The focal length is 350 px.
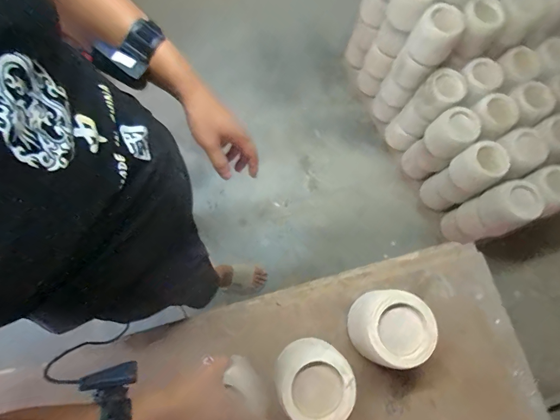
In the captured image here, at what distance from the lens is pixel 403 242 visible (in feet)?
4.384

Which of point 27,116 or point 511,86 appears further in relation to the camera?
point 511,86

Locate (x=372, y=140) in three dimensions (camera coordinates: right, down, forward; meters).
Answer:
(0.390, -0.294, 1.453)

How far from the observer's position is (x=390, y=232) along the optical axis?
1356 mm

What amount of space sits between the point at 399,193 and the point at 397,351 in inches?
36.26

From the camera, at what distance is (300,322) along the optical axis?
0.697m

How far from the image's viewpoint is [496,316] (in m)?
0.712

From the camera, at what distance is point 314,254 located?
1.345 m

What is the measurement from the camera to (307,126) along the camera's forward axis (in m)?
1.489

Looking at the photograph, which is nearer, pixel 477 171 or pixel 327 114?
pixel 477 171

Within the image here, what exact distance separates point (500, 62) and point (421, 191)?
1.600 feet

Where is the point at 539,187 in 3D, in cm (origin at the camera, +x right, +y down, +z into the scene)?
(74.4, -6.5, 98.9)

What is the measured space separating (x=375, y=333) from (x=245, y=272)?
2.596 feet

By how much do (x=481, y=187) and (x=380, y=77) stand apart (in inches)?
21.45

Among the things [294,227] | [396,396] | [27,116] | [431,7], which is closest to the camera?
[27,116]

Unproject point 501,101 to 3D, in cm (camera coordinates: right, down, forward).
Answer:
(67.7, -33.2, 105.4)

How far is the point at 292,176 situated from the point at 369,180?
31.9 cm

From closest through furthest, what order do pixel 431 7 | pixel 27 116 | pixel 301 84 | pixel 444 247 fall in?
1. pixel 27 116
2. pixel 444 247
3. pixel 431 7
4. pixel 301 84

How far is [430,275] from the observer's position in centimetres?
72.1

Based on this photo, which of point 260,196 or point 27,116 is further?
point 260,196

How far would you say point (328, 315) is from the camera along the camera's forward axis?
2.294 ft

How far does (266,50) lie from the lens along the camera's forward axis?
62.79 inches

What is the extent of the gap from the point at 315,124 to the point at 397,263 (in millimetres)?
881
